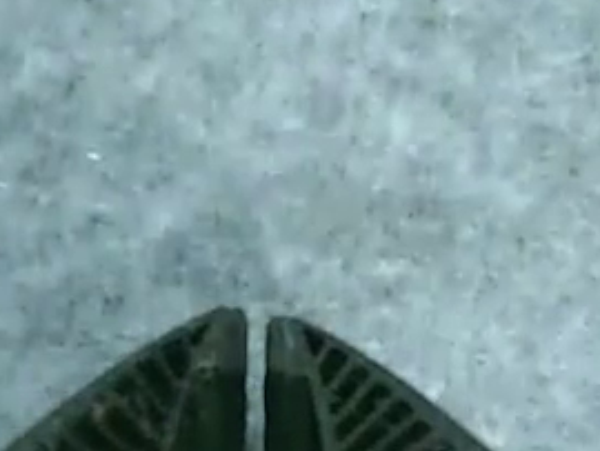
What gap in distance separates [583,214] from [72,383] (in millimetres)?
75

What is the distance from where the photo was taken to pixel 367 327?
14.0 centimetres

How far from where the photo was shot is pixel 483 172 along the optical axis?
0.467 ft

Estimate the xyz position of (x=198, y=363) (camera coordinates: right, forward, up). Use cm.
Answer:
(-1.1, 11.2, -1.5)

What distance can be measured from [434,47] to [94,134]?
50 mm

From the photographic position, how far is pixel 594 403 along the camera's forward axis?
0.142 meters

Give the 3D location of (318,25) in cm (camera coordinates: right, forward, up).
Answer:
(0.3, 14.2, 2.9)

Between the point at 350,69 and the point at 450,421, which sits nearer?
the point at 450,421

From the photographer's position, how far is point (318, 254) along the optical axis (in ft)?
0.460

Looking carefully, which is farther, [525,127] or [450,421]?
[525,127]

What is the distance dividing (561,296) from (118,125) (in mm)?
67

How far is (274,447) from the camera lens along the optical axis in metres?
0.117

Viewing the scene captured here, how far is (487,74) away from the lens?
143 mm

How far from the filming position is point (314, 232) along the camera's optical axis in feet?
0.461

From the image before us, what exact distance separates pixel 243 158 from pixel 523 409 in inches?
2.06

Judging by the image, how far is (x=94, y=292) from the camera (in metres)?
0.138

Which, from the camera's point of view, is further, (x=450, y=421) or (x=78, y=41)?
(x=78, y=41)

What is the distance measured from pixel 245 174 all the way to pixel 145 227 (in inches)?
0.61

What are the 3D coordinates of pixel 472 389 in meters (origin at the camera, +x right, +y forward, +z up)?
(0.024, 0.141, -0.023)

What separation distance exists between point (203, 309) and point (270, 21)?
0.042m

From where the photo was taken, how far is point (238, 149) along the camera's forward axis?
5.53 inches
